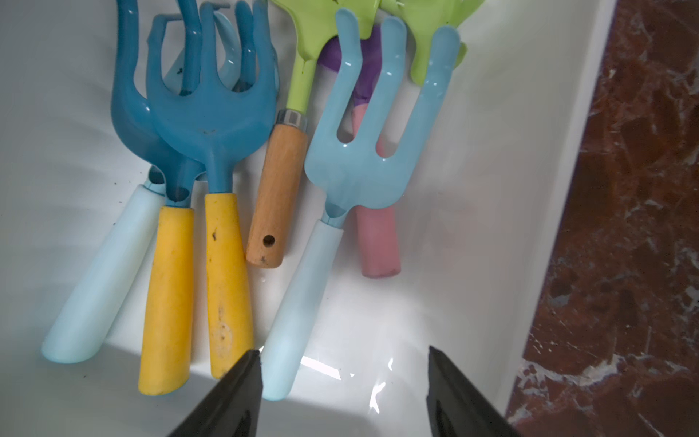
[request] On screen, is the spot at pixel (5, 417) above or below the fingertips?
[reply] below
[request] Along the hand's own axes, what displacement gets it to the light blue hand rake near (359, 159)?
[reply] 9 mm to the right; 52 mm up; 85 mm forward
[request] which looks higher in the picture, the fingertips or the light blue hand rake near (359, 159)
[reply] the light blue hand rake near (359, 159)
